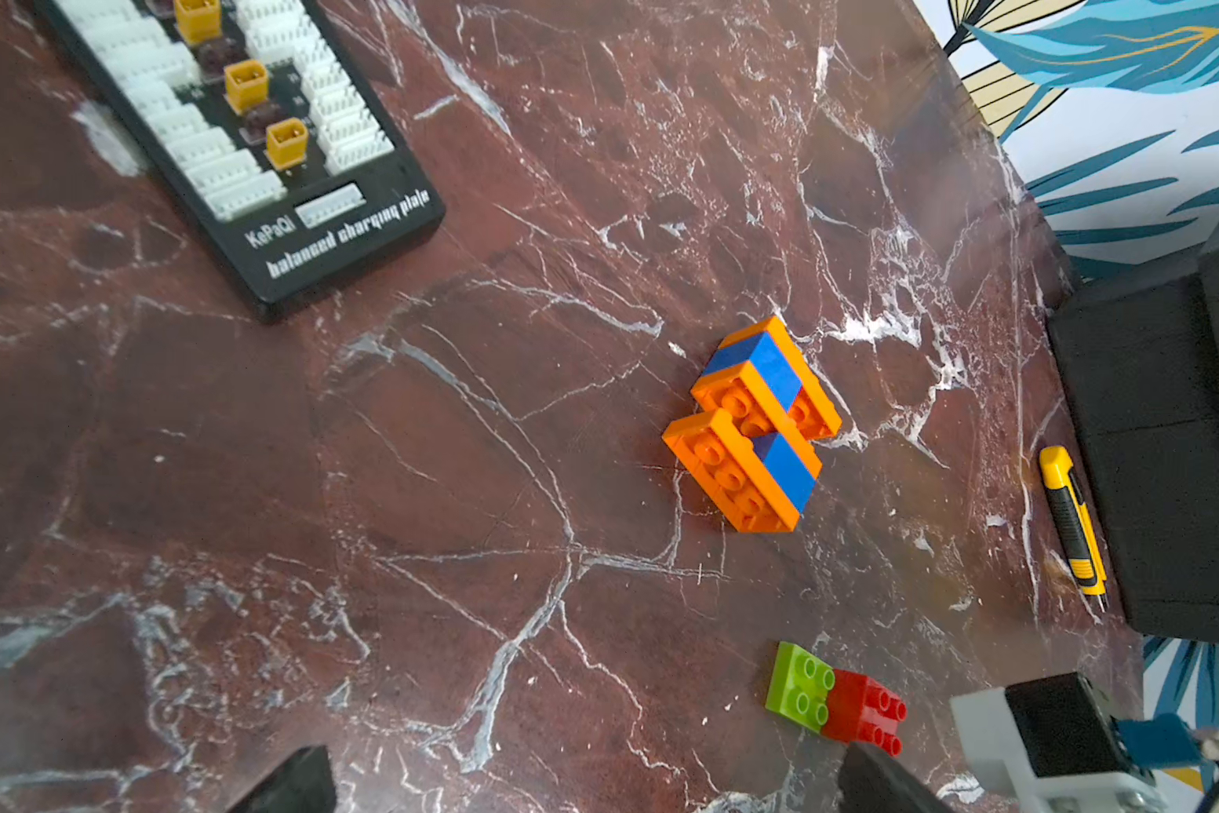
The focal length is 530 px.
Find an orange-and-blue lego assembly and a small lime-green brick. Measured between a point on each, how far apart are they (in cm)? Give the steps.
Orange-and-blue lego assembly: at (740, 446), depth ≈ 22.1 cm
Small lime-green brick: at (802, 678), depth ≈ 25.9 cm
Difference across the image ≈ 11.4 cm
Depth difference = 25.9 - 22.1 = 3.8 cm
Distance = √(difference across the image² + depth difference²) = √(11.4² + 3.8²) = 12.0 cm
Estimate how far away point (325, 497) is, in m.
0.16
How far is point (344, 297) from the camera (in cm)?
17.3
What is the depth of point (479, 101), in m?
0.21
